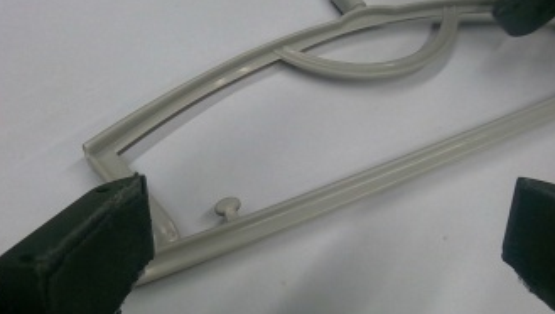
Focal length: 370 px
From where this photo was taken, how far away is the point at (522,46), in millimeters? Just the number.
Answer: 232
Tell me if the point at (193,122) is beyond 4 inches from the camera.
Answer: yes
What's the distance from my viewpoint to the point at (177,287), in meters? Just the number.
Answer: 0.139
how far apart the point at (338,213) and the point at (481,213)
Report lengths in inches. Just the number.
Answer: 2.7
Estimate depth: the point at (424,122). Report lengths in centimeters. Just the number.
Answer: 19.1
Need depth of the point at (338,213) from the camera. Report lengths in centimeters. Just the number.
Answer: 16.0
